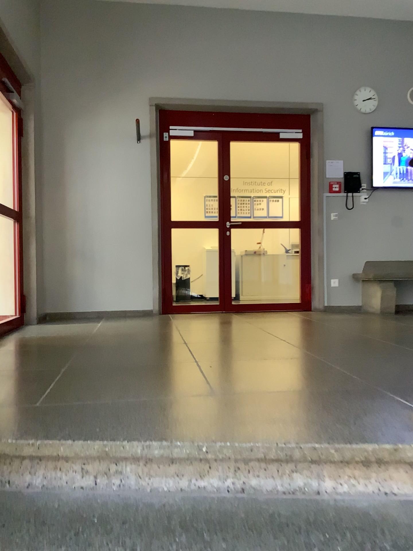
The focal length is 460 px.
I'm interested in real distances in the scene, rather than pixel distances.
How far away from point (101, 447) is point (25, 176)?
386cm

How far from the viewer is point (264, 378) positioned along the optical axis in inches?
84.6

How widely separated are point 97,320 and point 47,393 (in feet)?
8.51

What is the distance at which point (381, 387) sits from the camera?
1.96m

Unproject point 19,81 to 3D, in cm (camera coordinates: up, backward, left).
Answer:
(181, -443, 180)

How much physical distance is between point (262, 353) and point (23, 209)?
9.96ft

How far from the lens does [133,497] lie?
139 centimetres

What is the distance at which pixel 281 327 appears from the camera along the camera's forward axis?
13.1 feet

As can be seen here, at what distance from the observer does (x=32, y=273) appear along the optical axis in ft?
15.6

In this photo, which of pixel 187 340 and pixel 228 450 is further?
pixel 187 340

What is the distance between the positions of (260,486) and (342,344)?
1.80 metres

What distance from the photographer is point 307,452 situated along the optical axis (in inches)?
56.1

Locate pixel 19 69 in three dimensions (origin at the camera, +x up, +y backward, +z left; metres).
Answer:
(1.93, -4.42, 1.79)

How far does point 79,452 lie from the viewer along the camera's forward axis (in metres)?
1.49

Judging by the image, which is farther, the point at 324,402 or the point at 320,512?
the point at 324,402

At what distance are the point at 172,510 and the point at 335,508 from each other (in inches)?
18.7

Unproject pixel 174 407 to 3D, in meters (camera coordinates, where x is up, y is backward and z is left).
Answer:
(-0.52, -1.75, 0.12)

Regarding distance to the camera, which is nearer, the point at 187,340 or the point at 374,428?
the point at 374,428

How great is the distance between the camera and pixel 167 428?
154cm

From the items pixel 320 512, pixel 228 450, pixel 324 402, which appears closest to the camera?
pixel 320 512

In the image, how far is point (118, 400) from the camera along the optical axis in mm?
1833

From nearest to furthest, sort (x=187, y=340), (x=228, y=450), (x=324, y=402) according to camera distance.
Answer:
(x=228, y=450)
(x=324, y=402)
(x=187, y=340)

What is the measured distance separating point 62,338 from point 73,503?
89.5 inches
